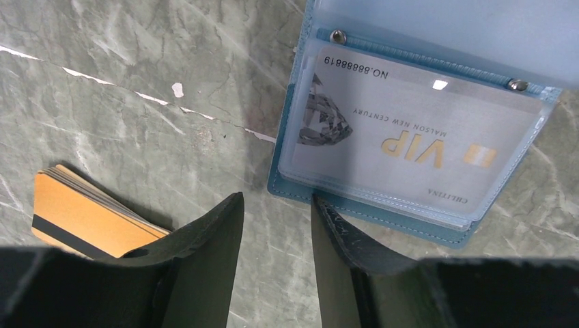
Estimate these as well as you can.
[INFO] point (233, 299) distance to camera (mm): 203
[INFO] distance camera to point (275, 271) (mm): 185
[INFO] dist point (233, 268) to point (76, 42) (mm): 131
[INFO] point (76, 42) camera depth (mm): 141
